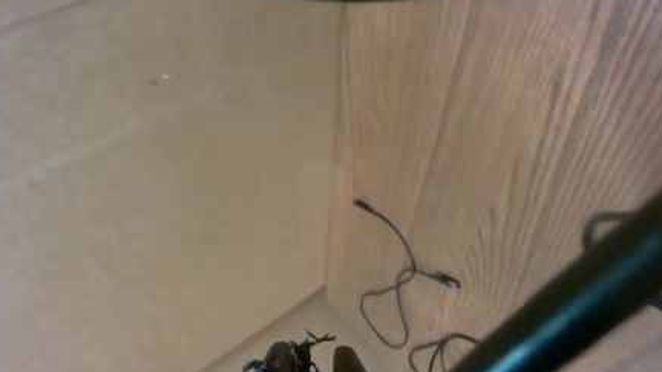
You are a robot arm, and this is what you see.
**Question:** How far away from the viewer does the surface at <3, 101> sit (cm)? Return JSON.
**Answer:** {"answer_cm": 39.1}

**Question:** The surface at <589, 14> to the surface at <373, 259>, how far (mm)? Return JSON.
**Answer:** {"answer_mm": 558}

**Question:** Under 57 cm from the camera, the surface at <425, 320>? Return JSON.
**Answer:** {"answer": false}

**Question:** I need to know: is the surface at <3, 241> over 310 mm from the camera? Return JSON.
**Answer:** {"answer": true}

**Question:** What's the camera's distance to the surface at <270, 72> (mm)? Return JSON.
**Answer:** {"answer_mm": 566}

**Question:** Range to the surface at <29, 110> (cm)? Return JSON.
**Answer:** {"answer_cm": 41.0}

